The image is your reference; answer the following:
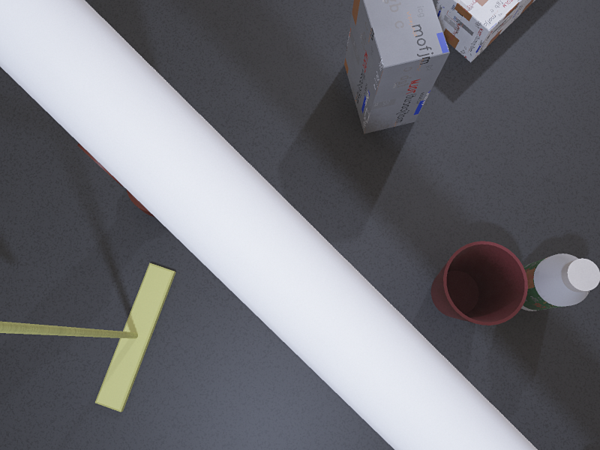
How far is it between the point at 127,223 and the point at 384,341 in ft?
1.699

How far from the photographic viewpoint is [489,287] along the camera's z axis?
0.628 m

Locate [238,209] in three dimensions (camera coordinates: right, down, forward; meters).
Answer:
(-0.022, -0.006, 0.211)

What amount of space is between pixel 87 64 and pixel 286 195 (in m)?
0.481

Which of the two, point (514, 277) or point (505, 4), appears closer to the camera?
point (514, 277)

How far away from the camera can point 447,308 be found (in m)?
0.585

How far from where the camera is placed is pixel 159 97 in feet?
0.700

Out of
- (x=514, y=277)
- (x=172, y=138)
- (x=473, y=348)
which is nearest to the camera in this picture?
(x=172, y=138)

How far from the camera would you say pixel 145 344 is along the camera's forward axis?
63.9 centimetres

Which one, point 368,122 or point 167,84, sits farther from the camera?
point 368,122

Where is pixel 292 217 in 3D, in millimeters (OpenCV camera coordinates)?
(-3, -3, 221)

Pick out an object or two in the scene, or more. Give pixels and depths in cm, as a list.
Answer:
- box [393, 59]: 53.3 cm
- cup [481, 284]: 64.7 cm
- bottle [559, 281]: 55.3 cm

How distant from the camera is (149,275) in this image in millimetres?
653

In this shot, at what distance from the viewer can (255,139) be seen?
69.8 centimetres

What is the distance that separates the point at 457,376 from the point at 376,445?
43.6 centimetres

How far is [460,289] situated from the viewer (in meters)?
0.656

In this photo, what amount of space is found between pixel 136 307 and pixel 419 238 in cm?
32.9

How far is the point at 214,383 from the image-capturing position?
0.640m
